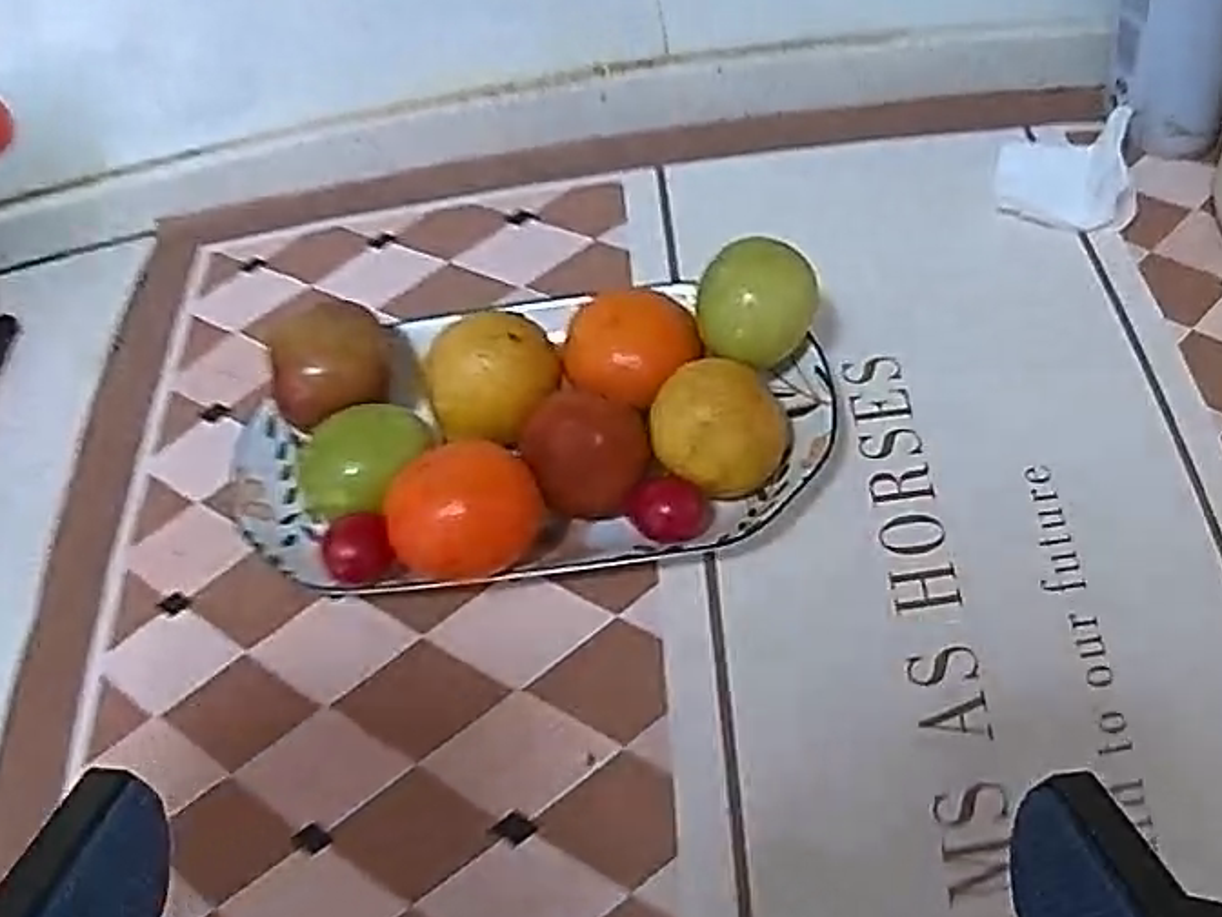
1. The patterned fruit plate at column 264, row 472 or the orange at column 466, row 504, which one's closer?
orange
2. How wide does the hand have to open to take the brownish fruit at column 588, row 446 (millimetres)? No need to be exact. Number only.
52
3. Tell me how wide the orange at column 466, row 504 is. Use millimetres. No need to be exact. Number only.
61
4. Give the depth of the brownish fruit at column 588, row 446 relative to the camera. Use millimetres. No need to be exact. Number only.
451
